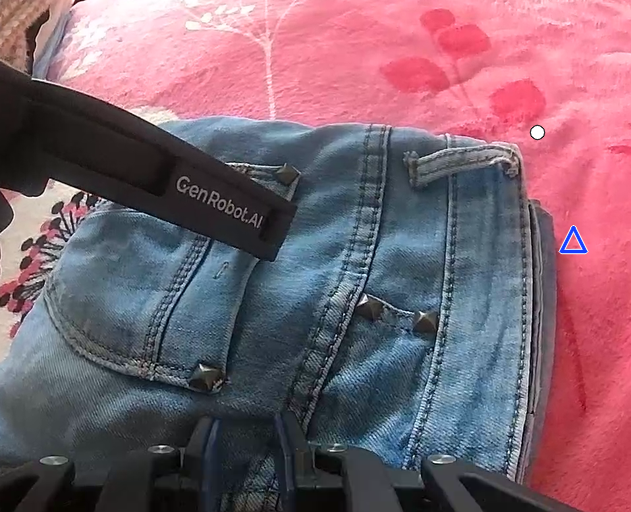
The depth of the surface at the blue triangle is 223mm.
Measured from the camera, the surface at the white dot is 276mm away.
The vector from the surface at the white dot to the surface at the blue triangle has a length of 86mm.
